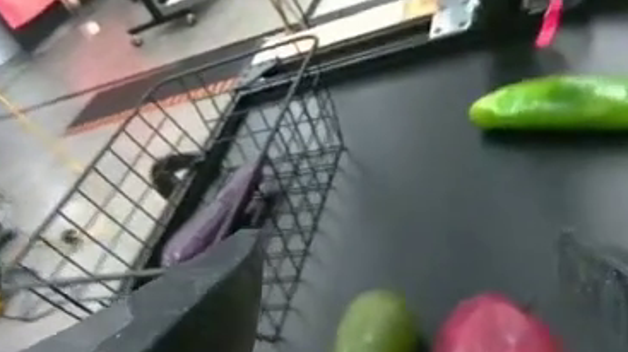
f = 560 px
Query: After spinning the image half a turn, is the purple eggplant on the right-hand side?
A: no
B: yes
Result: B
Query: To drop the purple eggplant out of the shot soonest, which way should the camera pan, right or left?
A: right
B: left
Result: A
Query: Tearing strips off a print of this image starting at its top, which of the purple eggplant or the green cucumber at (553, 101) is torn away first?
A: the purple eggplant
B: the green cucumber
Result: B
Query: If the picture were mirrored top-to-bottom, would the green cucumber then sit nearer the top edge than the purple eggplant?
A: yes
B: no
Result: B
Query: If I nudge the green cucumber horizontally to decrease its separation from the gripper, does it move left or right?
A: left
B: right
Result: A
